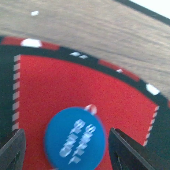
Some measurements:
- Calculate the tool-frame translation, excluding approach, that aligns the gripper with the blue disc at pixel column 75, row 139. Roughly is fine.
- It needs 1cm to the right and 1cm down.
